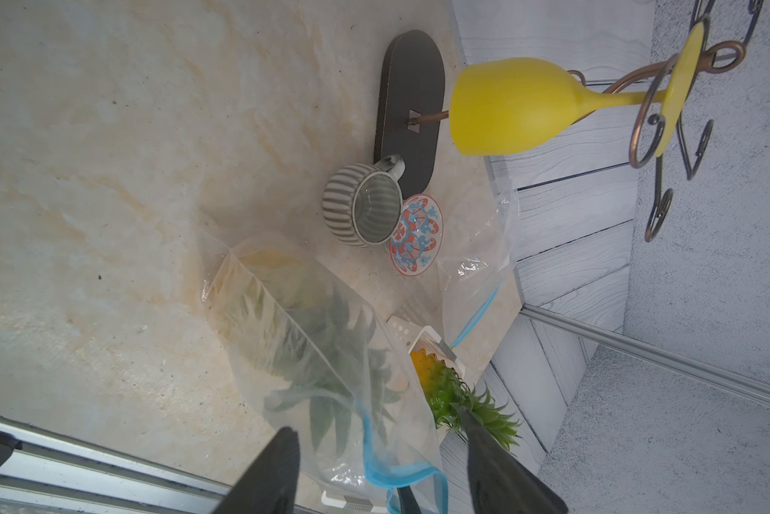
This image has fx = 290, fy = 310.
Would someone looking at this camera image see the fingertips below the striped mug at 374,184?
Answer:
yes
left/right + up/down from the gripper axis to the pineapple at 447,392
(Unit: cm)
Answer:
right: 12.3, down: 30.7
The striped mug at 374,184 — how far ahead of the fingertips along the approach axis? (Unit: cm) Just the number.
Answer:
32.4
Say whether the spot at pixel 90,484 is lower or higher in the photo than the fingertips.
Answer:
lower
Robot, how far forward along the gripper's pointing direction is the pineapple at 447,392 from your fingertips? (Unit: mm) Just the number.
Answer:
294
